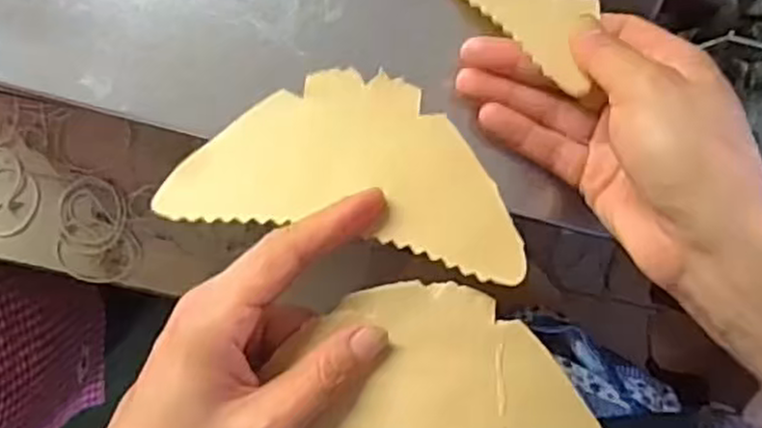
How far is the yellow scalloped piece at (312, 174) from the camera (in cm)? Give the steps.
Edge pixels: (152, 197), (527, 272)
True size ≈ 16.2 cm
Size in pixels = √((527 − 152)² + (272 − 197)²) = 382 px
Focal length ≈ 740 px
Distance = focal length × true size / size in pixels = 740 × 16.2 / 382 = 31.4 cm
